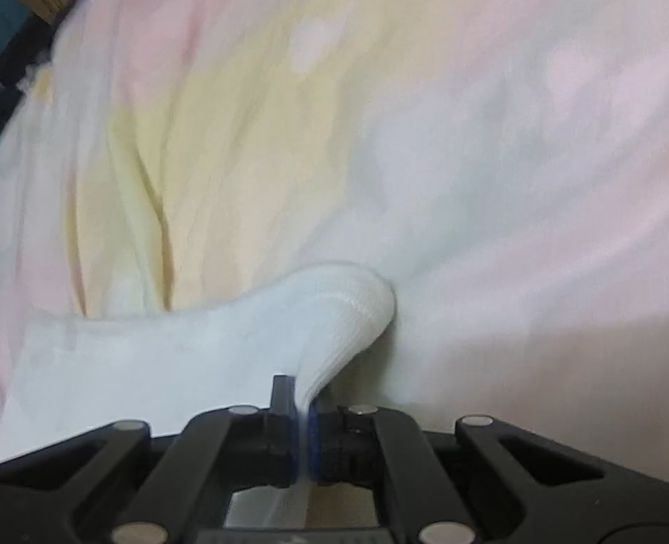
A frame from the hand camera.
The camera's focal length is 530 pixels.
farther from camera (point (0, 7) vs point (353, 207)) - point (0, 7)
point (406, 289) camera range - 19 cm
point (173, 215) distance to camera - 30 cm
